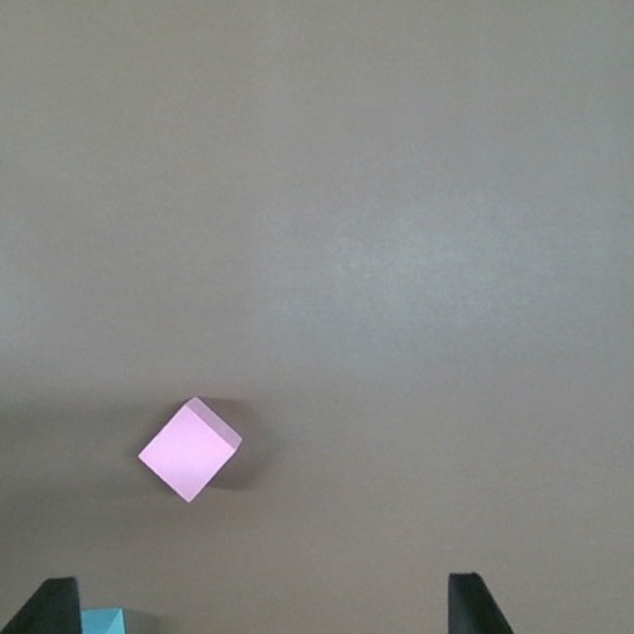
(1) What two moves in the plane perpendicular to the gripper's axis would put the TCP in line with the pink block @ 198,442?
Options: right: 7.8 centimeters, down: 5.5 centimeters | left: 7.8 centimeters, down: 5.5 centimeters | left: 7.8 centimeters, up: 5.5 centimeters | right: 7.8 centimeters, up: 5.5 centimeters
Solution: left: 7.8 centimeters, down: 5.5 centimeters
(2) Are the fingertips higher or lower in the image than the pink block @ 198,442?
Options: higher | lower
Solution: lower
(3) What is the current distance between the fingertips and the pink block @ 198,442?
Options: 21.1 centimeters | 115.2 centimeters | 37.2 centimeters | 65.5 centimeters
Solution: 37.2 centimeters
